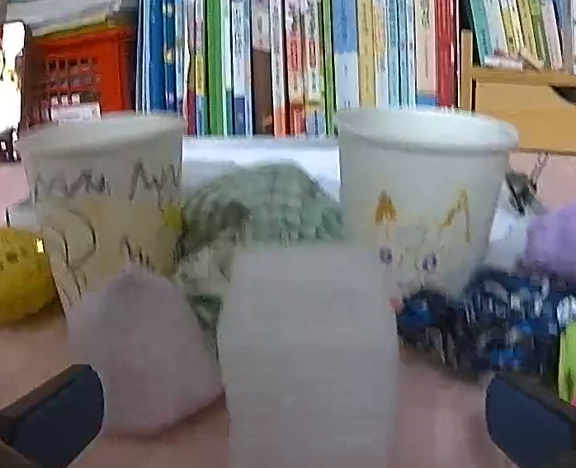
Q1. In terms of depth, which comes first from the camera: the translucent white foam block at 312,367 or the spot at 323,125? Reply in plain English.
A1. I'd say the translucent white foam block at 312,367.

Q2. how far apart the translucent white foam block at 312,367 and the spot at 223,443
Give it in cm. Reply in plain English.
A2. Somewhere around 8.1 centimeters.

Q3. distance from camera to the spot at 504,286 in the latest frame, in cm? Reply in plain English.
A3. Approximately 21.6 centimeters.

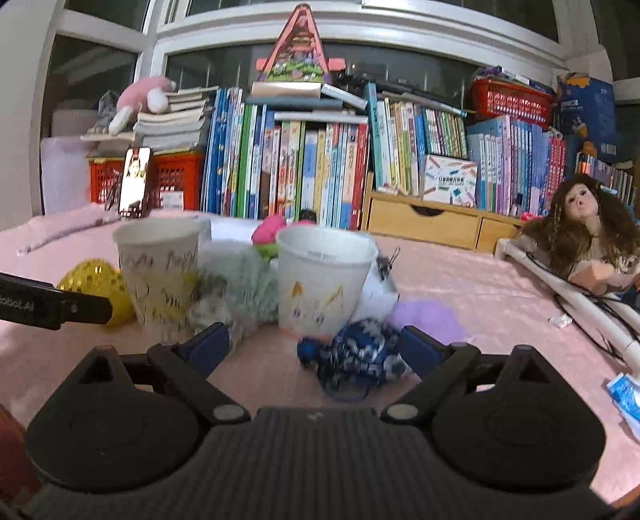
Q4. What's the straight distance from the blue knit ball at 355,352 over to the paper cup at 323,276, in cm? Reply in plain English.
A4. Around 5.4 centimeters.

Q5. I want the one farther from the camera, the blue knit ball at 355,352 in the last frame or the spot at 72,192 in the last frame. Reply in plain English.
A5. That's the spot at 72,192 in the last frame.

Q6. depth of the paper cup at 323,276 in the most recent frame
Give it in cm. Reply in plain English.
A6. 19.2 centimeters.

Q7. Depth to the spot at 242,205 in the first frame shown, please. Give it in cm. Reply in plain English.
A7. The spot at 242,205 in the first frame shown sits about 24.1 centimeters away.

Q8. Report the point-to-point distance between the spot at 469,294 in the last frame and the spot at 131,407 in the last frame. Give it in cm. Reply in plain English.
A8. About 39.5 centimeters, straight-line.

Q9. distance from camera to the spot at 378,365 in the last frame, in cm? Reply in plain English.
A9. The camera is 17.7 centimeters from the spot at 378,365 in the last frame.

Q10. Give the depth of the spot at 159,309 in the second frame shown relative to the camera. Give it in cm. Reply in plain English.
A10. About 20.3 centimeters from the camera.

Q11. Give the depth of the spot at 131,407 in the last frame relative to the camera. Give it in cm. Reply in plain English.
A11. I'd estimate 5.0 centimeters.

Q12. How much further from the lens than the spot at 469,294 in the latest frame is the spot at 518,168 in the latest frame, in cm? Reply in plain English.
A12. Looks like 18.3 centimeters.

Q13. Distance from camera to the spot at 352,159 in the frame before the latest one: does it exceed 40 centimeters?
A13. no

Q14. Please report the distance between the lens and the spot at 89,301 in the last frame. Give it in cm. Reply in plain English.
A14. It's about 15.5 centimeters away.

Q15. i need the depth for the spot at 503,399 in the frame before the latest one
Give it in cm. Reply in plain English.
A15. That's 11.4 centimeters.

